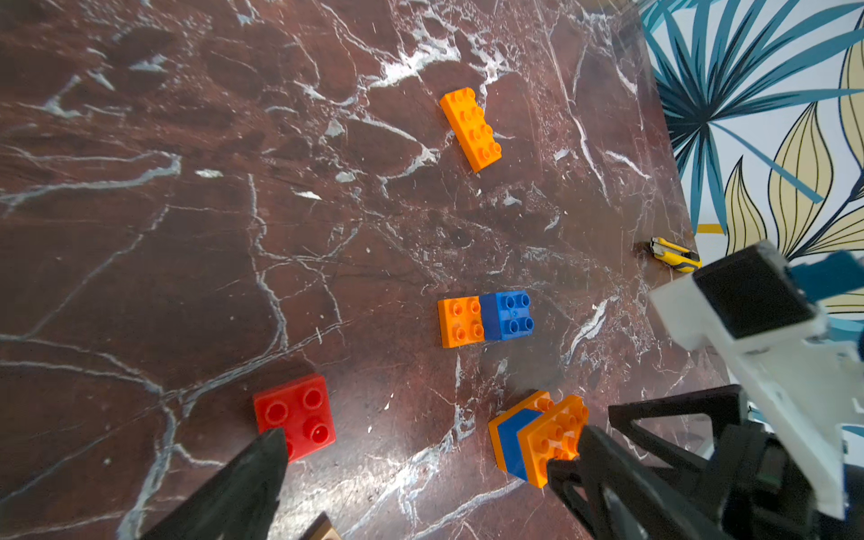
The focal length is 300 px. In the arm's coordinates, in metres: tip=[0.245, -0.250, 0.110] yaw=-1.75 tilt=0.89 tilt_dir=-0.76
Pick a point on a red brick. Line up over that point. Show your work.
Red brick: at (294, 421)
Spot straight below the gripper: (335, 399)
Offset right in the image ≈ -0.025 m
Offset up in the image ≈ -0.004 m
Image right, in the arm's axes = (cos(yaw), sin(yaw)) = (cos(-1.75), sin(-1.75)) = (-0.178, -0.984)
Image up, in the arm's axes = (-sin(yaw), cos(yaw)) = (0.984, -0.178)
Move = offset right × image right + offset up × image up = -0.025 × (-0.178, -0.984) + (-0.004) × (0.984, -0.178) = (0.001, 0.025) m
New position = tip + move = (0.245, -0.250) + (0.001, 0.025) = (0.246, -0.225) m
Length of the move = √(0.001² + 0.025²) = 0.025 m
Lined up to begin with (within 0.02 m)? 0.025 ≥ 0.02, so no
